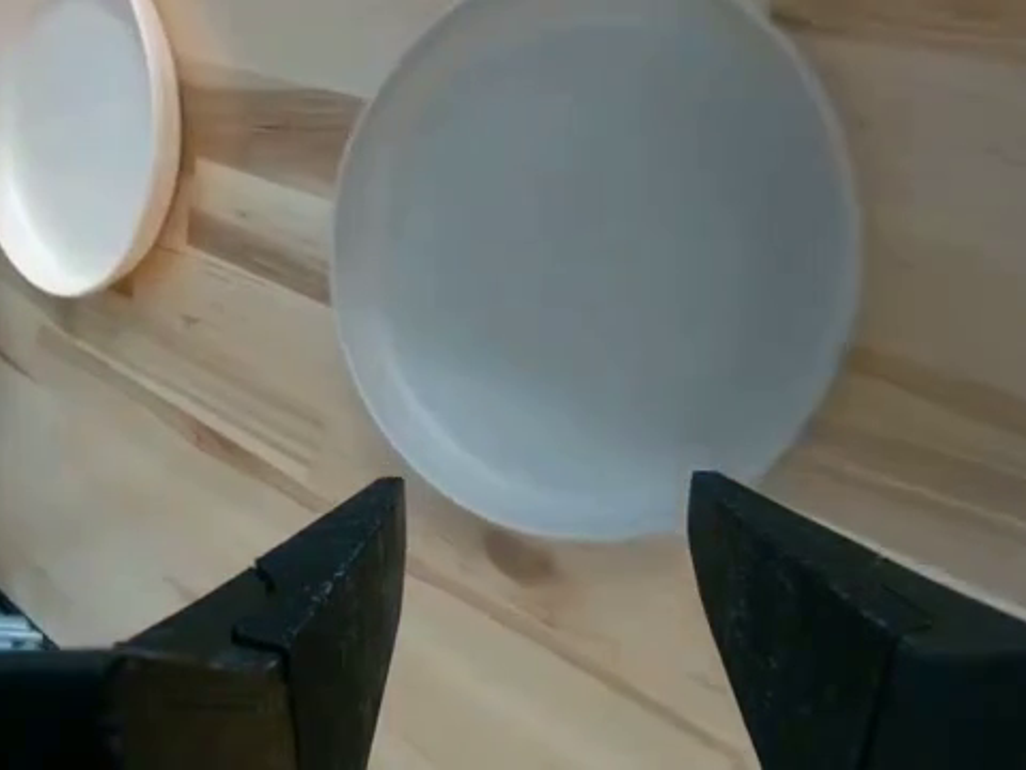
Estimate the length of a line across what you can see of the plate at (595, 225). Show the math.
Physical size ≈ 19.0 cm
Edges: (334, 269), (858, 269)
Size in the image = 858 - 334 = 524 px
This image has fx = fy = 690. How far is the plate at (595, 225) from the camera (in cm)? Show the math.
Depth = focal length × physical size / size in the image = 690 × 19.0 / 524 = 25.0 cm
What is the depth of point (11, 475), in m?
0.495
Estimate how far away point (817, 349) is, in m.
0.208
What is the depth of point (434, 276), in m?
0.276
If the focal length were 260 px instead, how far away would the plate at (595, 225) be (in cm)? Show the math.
Depth = focal length × physical size / size in the image = 260 × 19.0 / 524 = 9.4 cm
